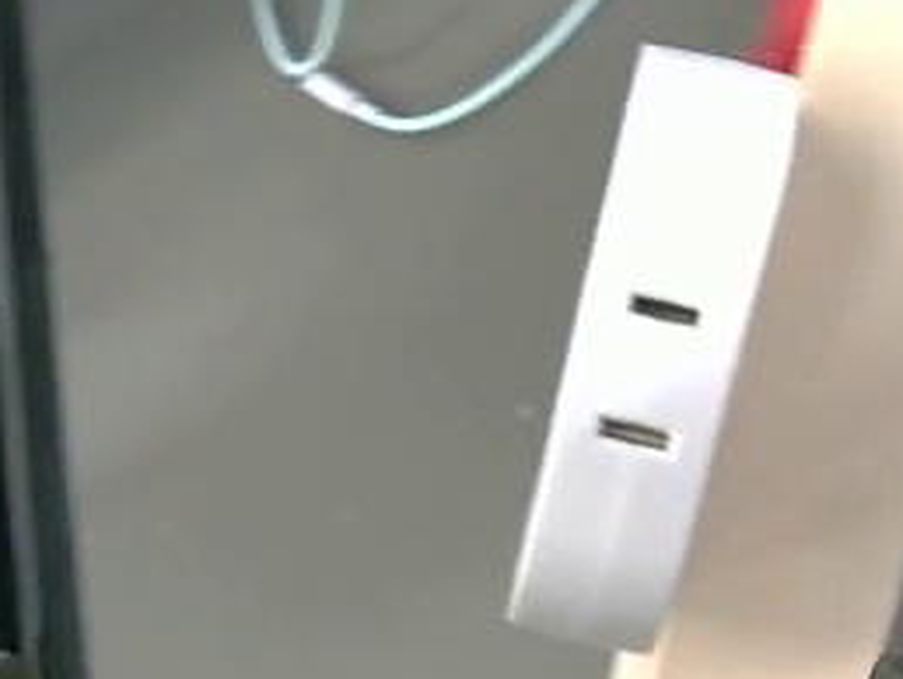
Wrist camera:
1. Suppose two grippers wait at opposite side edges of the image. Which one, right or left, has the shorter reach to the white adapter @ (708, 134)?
Right
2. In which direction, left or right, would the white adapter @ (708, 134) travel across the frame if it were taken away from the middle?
Right
